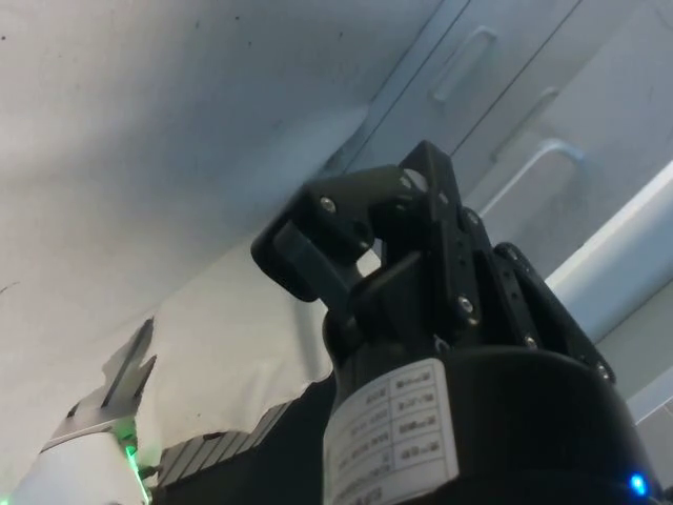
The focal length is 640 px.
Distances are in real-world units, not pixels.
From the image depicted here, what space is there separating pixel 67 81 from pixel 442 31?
304mm

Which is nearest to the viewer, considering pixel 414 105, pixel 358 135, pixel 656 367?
pixel 656 367

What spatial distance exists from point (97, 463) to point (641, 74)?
0.657 metres

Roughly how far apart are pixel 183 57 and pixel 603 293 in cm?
33.6

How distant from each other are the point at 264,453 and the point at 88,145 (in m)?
0.912

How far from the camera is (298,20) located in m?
0.457

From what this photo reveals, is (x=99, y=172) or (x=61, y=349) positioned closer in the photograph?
(x=99, y=172)

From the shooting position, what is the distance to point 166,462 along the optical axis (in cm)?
101.5

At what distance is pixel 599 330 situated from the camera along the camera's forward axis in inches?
18.93

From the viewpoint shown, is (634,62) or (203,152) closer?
(634,62)

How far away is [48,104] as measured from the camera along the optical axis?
390 millimetres

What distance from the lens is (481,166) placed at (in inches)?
20.70

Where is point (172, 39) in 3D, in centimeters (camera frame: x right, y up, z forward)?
(-10.5, 14.2, 40.7)

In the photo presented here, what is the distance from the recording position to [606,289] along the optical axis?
46.6 cm

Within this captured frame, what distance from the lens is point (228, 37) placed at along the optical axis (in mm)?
431

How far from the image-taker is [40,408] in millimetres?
632

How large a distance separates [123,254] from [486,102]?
323 millimetres

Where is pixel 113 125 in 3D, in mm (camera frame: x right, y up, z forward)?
(-151, 92, 430)

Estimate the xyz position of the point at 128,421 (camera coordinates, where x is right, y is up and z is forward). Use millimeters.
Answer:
(-244, -183, 750)

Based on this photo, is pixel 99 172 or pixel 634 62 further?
pixel 99 172

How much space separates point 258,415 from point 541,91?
28.29 inches

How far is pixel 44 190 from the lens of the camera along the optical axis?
0.439m

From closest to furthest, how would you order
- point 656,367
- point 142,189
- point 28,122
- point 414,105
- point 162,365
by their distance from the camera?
point 28,122 < point 656,367 < point 142,189 < point 414,105 < point 162,365
